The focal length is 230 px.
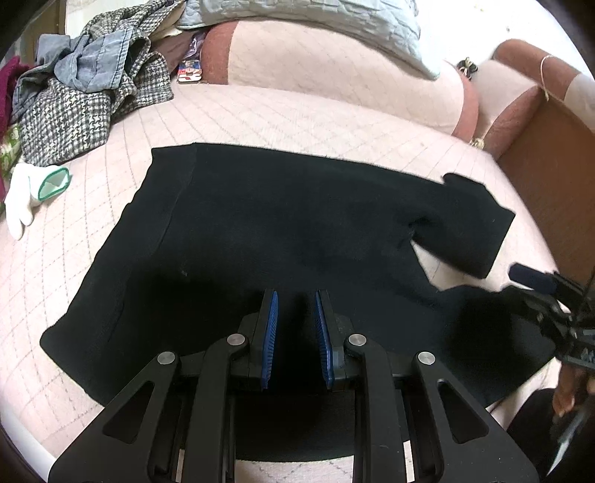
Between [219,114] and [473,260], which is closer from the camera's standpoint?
[473,260]

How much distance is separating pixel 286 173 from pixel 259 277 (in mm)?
109

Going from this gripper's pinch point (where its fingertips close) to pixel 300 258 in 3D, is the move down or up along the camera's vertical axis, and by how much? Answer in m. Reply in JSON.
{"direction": "up", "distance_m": 0.024}

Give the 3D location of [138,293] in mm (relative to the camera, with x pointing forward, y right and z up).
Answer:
(123, -104, -34)

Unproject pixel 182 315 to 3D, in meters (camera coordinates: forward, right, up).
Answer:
(0.123, -0.068, -0.045)

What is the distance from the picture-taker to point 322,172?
217 millimetres

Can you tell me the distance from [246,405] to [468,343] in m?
0.179

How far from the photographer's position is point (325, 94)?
0.461 meters

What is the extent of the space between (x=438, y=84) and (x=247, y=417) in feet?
2.336

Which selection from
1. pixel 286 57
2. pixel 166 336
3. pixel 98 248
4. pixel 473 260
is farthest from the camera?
pixel 286 57

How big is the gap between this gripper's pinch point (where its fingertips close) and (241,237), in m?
0.061

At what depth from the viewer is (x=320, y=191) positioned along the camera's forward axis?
0.663 feet

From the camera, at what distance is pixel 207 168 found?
0.199m

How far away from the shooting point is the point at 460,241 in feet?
0.628

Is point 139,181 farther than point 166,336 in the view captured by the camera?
Yes

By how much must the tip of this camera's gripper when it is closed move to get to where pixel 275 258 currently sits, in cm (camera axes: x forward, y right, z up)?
(2.6, -1.3, 2.4)

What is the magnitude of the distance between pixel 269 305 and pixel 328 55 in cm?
55.2

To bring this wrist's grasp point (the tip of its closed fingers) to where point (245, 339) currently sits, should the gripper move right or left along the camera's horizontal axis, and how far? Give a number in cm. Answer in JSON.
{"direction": "left", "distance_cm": 1.8}

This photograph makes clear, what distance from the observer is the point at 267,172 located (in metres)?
0.205

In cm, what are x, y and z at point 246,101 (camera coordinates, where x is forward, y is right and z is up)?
(35.1, -8.6, 25.4)

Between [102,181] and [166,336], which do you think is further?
[102,181]

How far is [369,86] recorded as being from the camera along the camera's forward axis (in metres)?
0.435

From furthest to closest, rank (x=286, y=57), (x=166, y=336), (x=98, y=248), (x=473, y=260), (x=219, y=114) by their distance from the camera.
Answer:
1. (x=286, y=57)
2. (x=219, y=114)
3. (x=473, y=260)
4. (x=98, y=248)
5. (x=166, y=336)

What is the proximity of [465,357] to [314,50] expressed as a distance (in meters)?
0.605

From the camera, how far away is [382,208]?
203 millimetres

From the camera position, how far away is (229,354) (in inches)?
2.78

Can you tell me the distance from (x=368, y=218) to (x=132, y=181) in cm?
24.8
